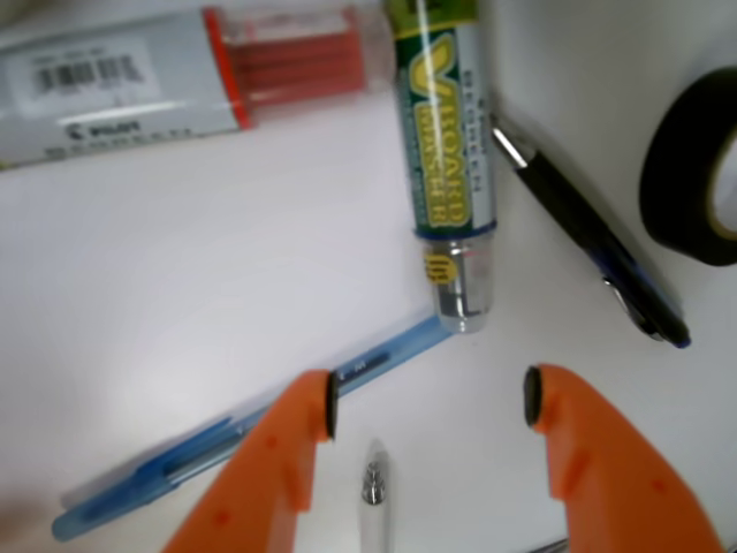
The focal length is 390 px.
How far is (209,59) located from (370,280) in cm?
6.8

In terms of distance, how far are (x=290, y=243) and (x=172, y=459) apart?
0.079 metres

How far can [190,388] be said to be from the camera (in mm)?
119

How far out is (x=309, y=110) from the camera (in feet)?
0.310

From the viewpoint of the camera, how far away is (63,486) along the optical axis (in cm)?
12.2

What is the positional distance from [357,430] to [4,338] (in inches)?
4.19

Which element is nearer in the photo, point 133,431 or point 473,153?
point 473,153

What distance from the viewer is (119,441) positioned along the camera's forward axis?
0.120m

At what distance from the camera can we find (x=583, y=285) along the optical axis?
5.64 inches

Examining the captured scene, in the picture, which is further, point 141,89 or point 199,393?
point 199,393

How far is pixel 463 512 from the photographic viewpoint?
186mm

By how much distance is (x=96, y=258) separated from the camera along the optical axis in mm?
96

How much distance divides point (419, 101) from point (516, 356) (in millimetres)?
103

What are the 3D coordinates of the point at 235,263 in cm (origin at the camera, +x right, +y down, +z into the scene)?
(-3.9, -0.6, 10.5)

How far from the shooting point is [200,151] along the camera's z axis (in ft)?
0.301

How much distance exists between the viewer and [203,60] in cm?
6.8

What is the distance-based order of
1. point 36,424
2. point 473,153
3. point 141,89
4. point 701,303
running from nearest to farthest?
point 141,89 → point 473,153 → point 36,424 → point 701,303

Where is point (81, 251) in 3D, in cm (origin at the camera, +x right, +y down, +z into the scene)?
(-7.2, -0.8, 9.4)

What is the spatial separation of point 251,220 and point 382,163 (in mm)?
38

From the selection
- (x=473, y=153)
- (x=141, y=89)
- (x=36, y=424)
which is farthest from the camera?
(x=36, y=424)

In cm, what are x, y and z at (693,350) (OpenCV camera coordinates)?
(14.3, 3.1, 17.9)

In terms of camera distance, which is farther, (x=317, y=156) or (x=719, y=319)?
(x=719, y=319)

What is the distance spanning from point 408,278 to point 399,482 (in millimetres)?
94
